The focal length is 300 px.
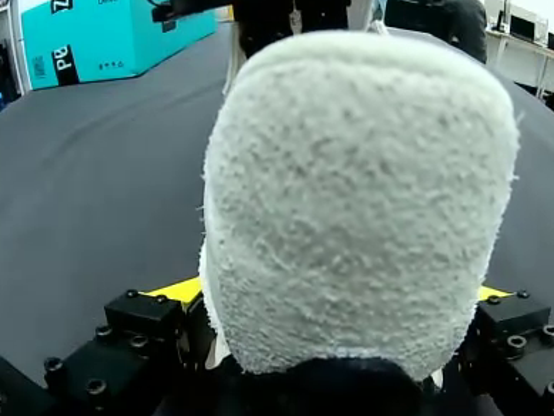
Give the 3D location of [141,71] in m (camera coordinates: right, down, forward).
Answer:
(-0.218, -0.197, 0.397)

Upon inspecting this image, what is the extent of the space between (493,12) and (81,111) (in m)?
3.630

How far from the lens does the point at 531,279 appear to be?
123mm

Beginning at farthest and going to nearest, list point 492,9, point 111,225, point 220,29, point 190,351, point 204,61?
point 492,9
point 220,29
point 204,61
point 111,225
point 190,351

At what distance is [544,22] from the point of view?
1.929 metres

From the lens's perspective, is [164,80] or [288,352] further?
[164,80]

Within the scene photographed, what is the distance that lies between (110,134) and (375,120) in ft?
0.934

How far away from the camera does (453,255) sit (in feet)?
0.151

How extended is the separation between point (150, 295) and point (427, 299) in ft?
0.242

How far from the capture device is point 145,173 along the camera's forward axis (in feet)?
0.687

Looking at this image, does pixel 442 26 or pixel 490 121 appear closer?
pixel 490 121

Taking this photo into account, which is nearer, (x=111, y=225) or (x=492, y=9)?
(x=111, y=225)

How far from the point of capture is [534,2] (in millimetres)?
1879

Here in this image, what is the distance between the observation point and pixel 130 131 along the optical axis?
25.9 centimetres

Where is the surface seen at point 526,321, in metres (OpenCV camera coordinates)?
(0.060, 0.032, 0.053)

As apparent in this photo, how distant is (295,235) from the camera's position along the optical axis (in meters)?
0.049

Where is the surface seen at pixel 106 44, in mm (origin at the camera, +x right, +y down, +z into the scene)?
(-274, -229, 355)

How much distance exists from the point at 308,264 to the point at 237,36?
0.109 m

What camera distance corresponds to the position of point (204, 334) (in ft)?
0.292

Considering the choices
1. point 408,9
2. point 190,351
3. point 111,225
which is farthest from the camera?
point 408,9

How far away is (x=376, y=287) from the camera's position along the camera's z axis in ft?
0.161

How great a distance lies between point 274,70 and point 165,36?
20.60 inches

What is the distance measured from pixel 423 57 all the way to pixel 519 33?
3660mm
